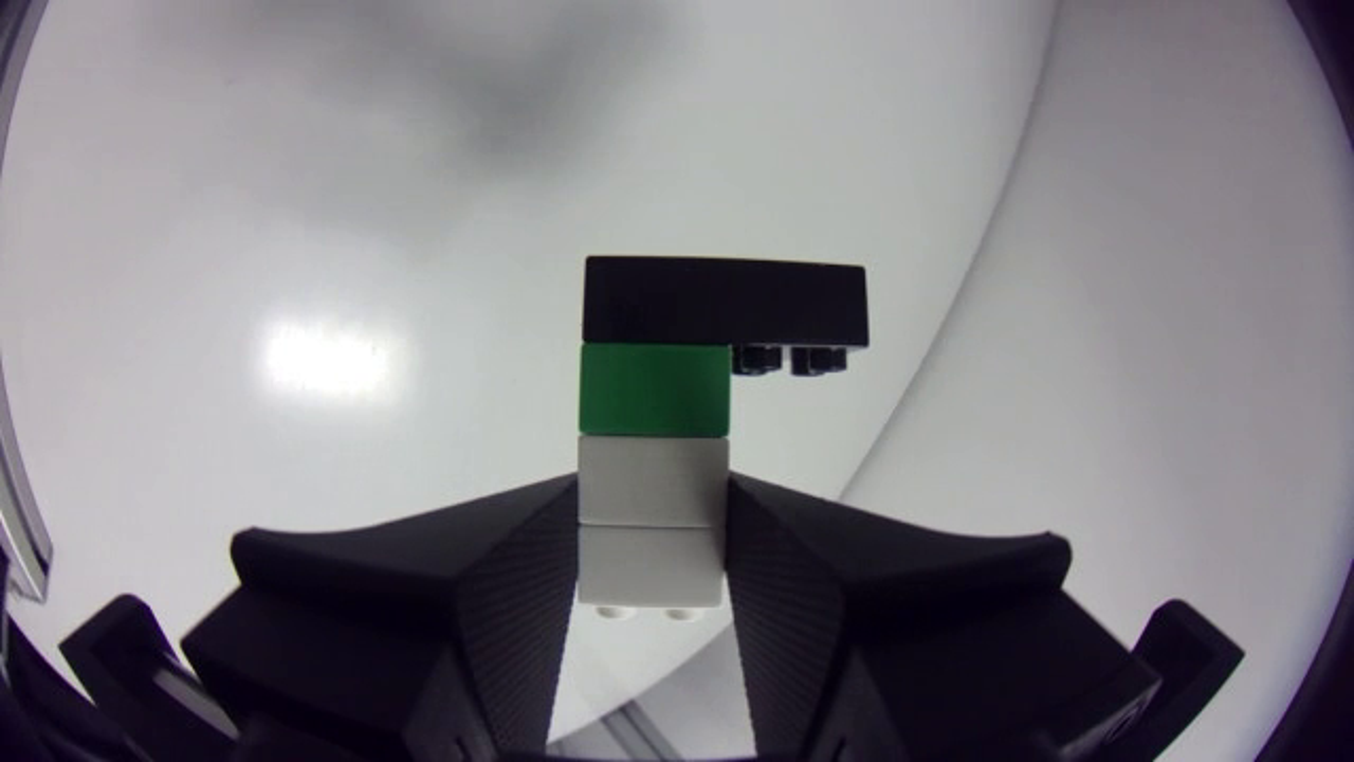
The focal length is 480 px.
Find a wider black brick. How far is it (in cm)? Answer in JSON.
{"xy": [726, 299], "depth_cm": 10.3}
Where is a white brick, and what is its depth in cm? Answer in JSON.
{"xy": [652, 481], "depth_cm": 10.1}
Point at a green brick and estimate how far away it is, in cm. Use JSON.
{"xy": [656, 392], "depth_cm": 10.3}
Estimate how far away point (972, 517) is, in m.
0.548
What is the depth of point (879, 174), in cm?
32.3
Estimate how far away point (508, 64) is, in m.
0.145
